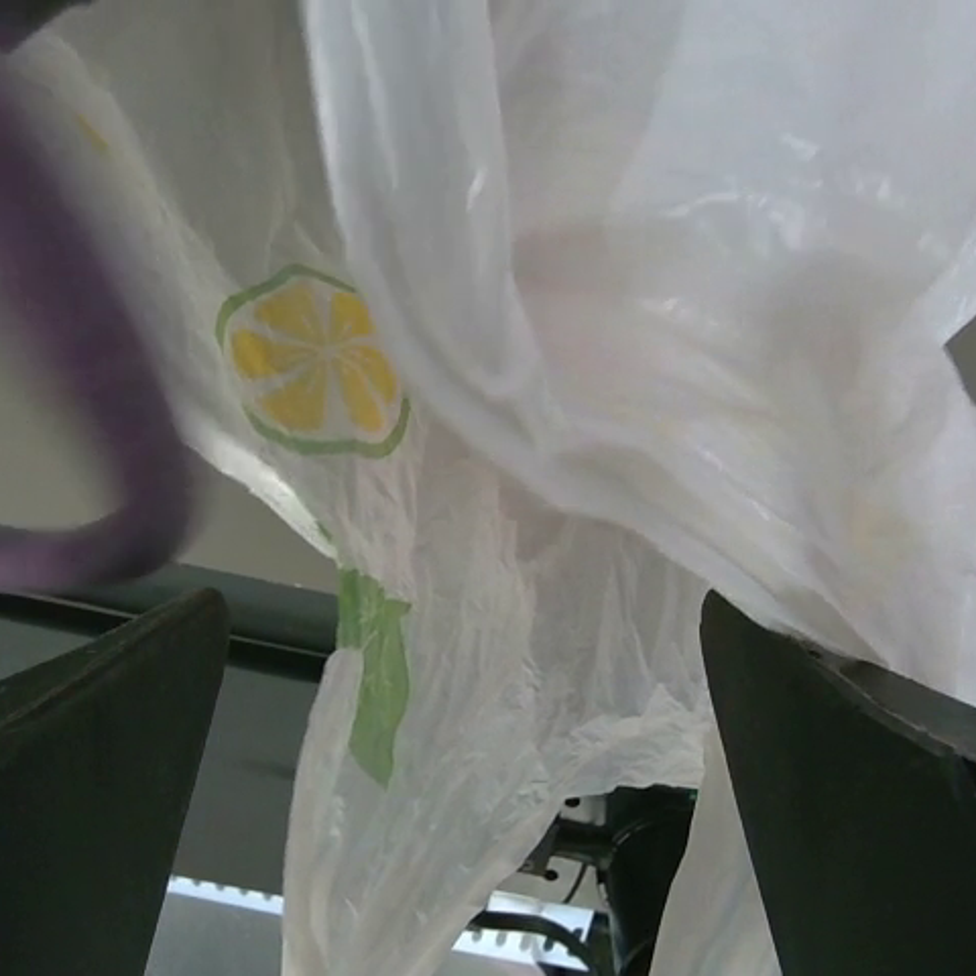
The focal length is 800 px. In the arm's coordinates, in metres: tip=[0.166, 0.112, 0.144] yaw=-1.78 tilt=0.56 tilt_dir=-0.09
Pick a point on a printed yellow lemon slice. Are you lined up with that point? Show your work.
Printed yellow lemon slice: pixel (299, 340)
Where the gripper would land: (494, 428)
Offset right in the picture ≈ -0.058 m
Offset up in the picture ≈ 0.034 m
Picture right, in the arm's axes = (cos(yaw), sin(yaw)) = (cos(-1.78), sin(-1.78)) = (-0.208, -0.978)
Picture up, in the arm's axes = (-sin(yaw), cos(yaw)) = (0.978, -0.208)
Move = offset right · picture right + offset up · picture up = -0.058 · (-0.208, -0.978) + 0.034 · (0.978, -0.208) = (0.045, 0.050) m
Target = tip + move = (0.166, 0.112) + (0.045, 0.050) = (0.211, 0.162) m
Length of the move = √(0.045² + 0.050²) = 0.067 m
Lined up (within 0.02 m)? 0.067 ≥ 0.02, so no
